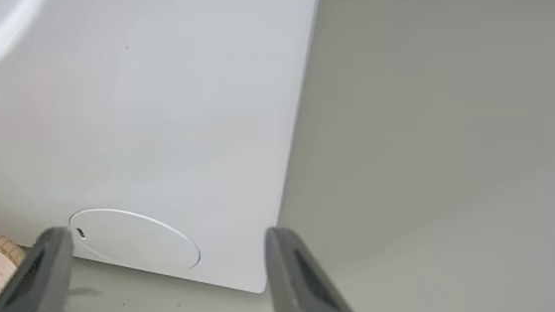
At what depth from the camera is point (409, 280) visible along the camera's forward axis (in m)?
0.501

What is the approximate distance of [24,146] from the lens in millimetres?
304

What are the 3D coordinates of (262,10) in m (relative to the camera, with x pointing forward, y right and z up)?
(0.210, -0.007, 0.059)

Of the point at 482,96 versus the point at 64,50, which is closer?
the point at 64,50

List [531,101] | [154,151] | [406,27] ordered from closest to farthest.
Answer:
[154,151] → [531,101] → [406,27]

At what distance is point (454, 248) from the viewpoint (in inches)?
20.79

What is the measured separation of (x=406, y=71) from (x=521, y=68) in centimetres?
13.7

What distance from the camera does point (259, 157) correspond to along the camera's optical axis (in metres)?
0.286

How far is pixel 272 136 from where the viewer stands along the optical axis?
271 millimetres

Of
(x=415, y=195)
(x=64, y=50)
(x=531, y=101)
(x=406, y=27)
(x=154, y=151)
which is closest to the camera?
(x=64, y=50)

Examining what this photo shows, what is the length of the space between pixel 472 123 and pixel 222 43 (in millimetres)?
477

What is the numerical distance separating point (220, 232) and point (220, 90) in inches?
5.72

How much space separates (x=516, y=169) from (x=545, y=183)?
0.030 metres

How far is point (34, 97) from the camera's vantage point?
264 mm

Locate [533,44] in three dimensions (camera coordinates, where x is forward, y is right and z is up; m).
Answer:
(0.726, 0.320, 0.139)

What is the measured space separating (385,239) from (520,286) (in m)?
0.126

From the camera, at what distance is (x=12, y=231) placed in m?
0.416

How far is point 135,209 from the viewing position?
0.351 meters

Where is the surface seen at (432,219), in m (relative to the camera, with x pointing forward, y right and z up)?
(0.548, 0.156, -0.067)

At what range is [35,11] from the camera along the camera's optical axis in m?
0.217

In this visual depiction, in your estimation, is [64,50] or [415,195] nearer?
[64,50]

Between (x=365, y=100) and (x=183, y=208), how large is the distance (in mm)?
365

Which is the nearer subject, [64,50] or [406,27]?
[64,50]
